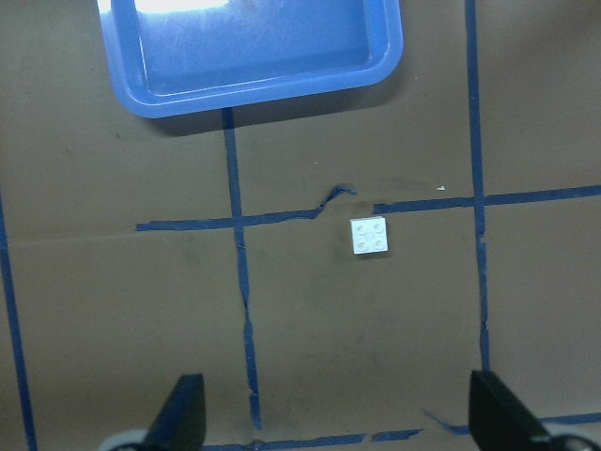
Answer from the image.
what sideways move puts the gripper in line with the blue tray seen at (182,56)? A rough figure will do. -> 5 in to the left
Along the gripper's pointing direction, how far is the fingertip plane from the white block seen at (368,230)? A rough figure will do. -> 10 in
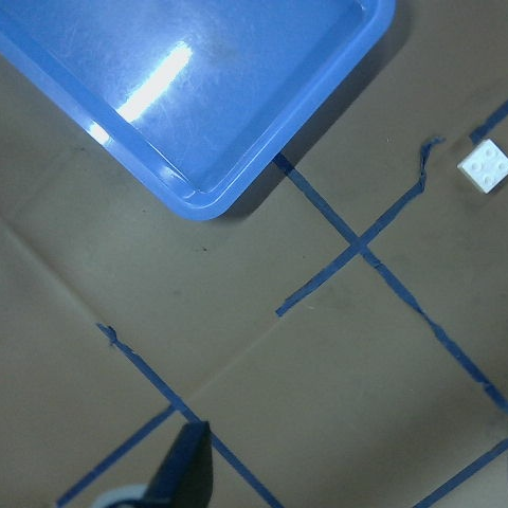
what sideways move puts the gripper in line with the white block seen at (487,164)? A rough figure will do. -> 5 in to the right
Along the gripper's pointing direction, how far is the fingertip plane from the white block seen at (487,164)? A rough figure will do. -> 11 in
